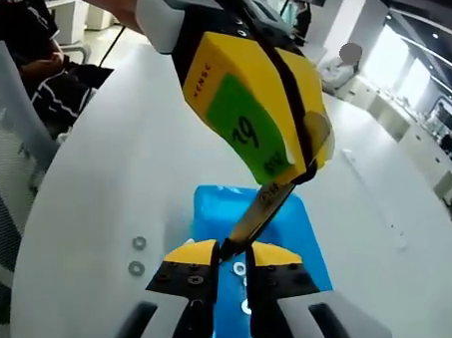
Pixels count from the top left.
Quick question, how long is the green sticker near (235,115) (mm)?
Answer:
29mm
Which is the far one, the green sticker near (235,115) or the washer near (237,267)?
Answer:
the washer
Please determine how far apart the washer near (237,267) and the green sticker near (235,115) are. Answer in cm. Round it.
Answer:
18cm
